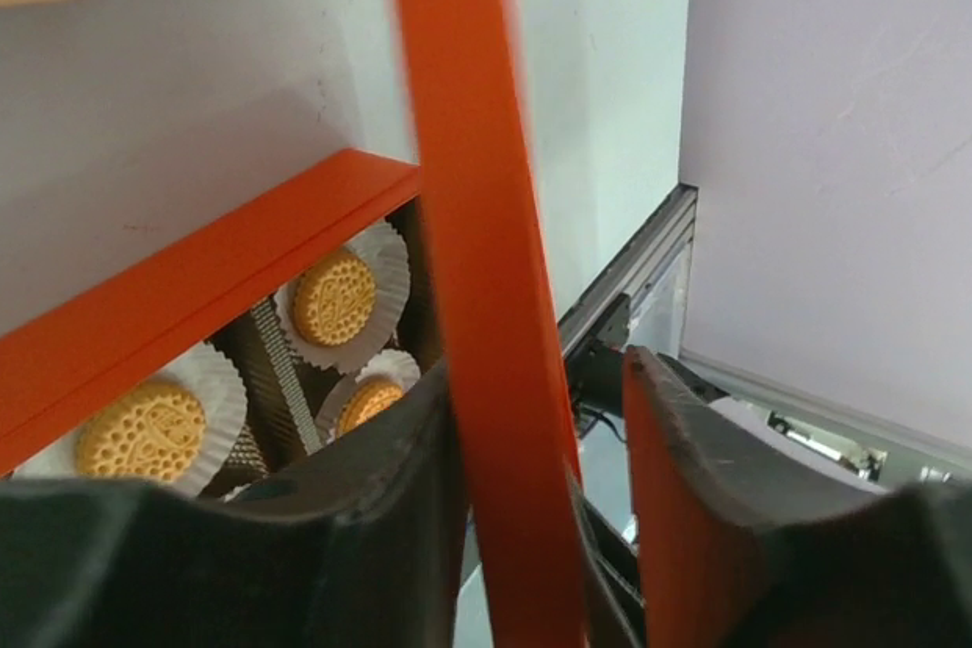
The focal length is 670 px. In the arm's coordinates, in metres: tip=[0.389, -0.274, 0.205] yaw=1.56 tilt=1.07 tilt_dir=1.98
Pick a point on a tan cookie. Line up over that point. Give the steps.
Tan cookie: at (338, 287)
Spot straight below the gripper: (79, 188)
Error right in the picture ≈ 0.092 m
Error up in the picture ≈ -0.083 m
Picture right, in the arm's axes = (cos(yaw), sin(yaw)) = (cos(1.56), sin(1.56)) = (0.011, 1.000)
Picture up, in the arm's axes = (-sin(yaw), cos(yaw)) = (-1.000, 0.011)
Move = error right × picture right + error up × picture up = 0.092 × (0.011, 1.000) + (-0.083) × (-1.000, 0.011) = (0.084, 0.091) m
Goal = tip + move = (0.389, -0.274) + (0.084, 0.091) = (0.473, -0.183) m
Length of the move = √(0.084² + 0.091²) = 0.124 m
Lined up already (within 0.02 m)? 0.124 ≥ 0.02, so no
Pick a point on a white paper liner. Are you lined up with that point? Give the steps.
White paper liner: at (204, 373)
Spot straight below the gripper: (79, 188)
Error right in the picture ≈ 0.016 m
Error up in the picture ≈ -0.087 m
Picture right, in the arm's axes = (cos(yaw), sin(yaw)) = (cos(1.56), sin(1.56)) = (0.011, 1.000)
Picture up, in the arm's axes = (-sin(yaw), cos(yaw)) = (-1.000, 0.011)
Move = error right × picture right + error up × picture up = 0.016 × (0.011, 1.000) + (-0.087) × (-1.000, 0.011) = (0.087, 0.015) m
Goal = tip + move = (0.389, -0.274) + (0.087, 0.015) = (0.476, -0.259) m
Length of the move = √(0.087² + 0.015²) = 0.088 m
Lined up (within 0.02 m)? 0.088 ≥ 0.02, so no
